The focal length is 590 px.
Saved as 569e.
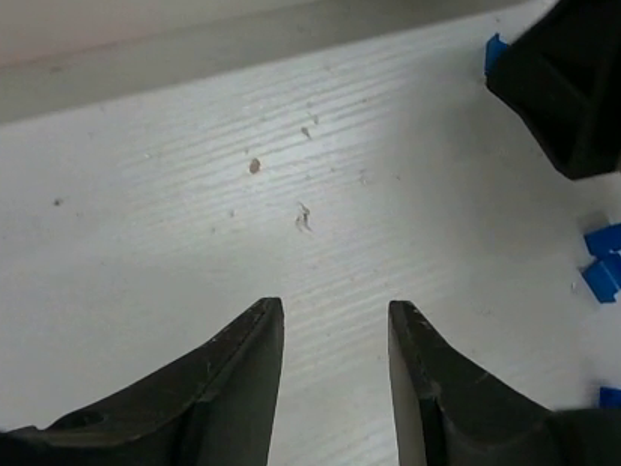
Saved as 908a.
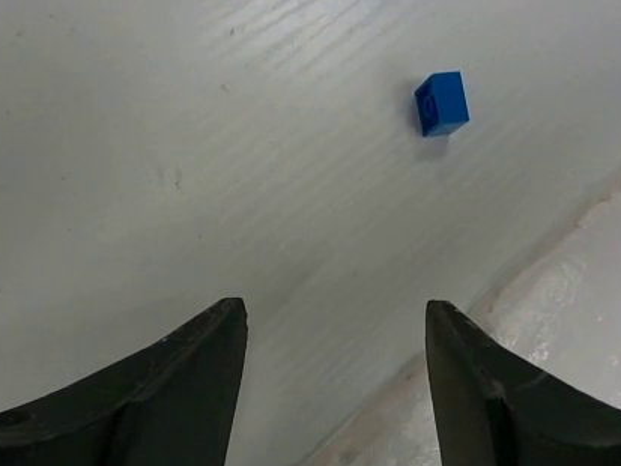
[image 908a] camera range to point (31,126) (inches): 6.8
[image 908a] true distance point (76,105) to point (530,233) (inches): 5.7
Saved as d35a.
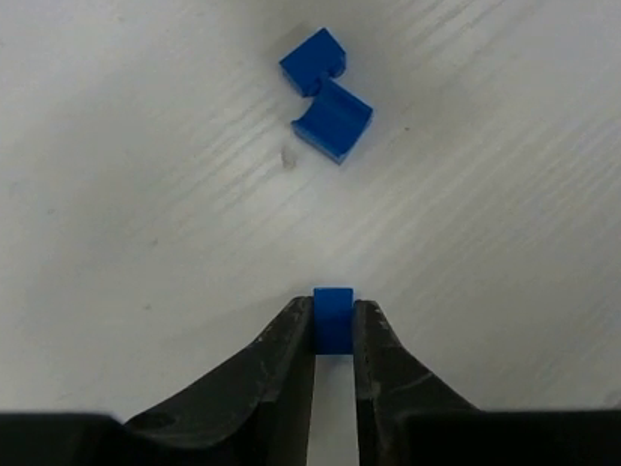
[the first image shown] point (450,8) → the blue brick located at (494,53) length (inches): 1.1
